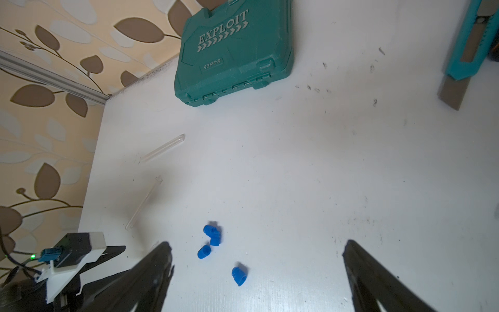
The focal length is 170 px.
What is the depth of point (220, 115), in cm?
36.2
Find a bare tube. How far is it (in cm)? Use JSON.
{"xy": [158, 181], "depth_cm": 41.8}
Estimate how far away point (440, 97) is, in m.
0.194
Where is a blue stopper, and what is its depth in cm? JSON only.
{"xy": [240, 276], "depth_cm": 25.9}
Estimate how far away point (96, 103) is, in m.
0.684
